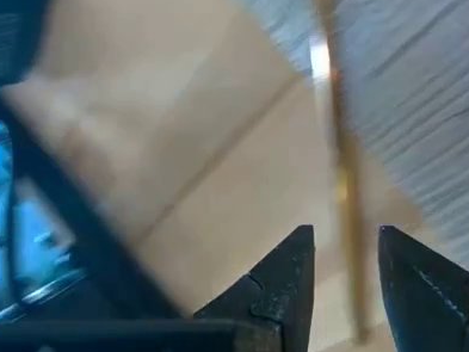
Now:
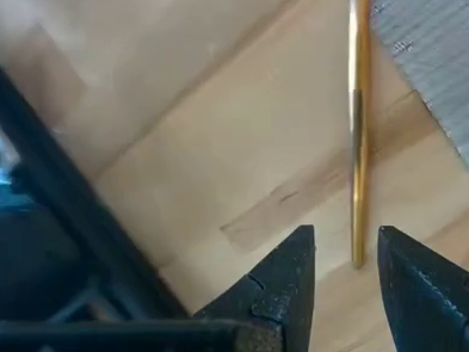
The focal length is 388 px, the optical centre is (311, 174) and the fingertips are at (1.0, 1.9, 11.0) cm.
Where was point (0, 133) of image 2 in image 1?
[56, 216]
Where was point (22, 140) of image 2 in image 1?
[73, 220]
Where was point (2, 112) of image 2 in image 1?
[57, 197]
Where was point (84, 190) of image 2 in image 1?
[127, 257]
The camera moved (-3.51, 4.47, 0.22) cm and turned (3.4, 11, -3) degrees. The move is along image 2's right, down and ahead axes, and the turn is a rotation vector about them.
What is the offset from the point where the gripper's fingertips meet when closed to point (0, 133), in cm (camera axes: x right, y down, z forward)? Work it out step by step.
In image 1: (56, 216)
Lens distortion: small
Corrected for the turn = (56, 216) rotated by (-3.4, -11, 3) degrees = (-74, 231)
Parallax in y = 231 - 133 = 98 px
Pixels from centre = 231 - 174 = 57 px
Depth = (focal length * move down - pixels from centre * move ahead) / parallax = (388 * 4.47 - 57 * 0.22) / 98 = (1734.36 - 12.54) / 98 = 1721.82 / 98 = 17.6 cm
Right of the camera: about -14.3 cm
Down from the camera: about -1.9 cm
From the fingertips = (right, down, depth) - fingertips = (-14.3, -1.9, 17.6) - (1.0, 1.9, 11.0) = (-15.3, -3.8, 6.6) cm
Would the fingertips close on that exact spot? no
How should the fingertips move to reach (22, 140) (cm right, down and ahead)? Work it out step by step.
In image 1: (73, 220)
Lens distortion: small
Corrected for the turn = (73, 220) rotated by (-3.4, -11, 3) degrees = (-51, 236)
Parallax in y = 236 - 140 = 96 px
Pixels from centre = 236 - 174 = 62 px
Depth = (focal length * move down - pixels from centre * move ahead) / parallax = (388 * 4.47 - 62 * 0.22) / 96 = (1734.36 - 13.64) / 96 = 1720.72 / 96 = 17.9 cm
Right of the camera: about -13.5 cm
Down from the camera: about -1.6 cm
From the fingertips = (right, down, depth) - fingertips = (-13.5, -1.6, 17.9) - (1.0, 1.9, 11.0) = (-14.5, -3.5, 6.9) cm
Would the fingertips close on that exact spot? no
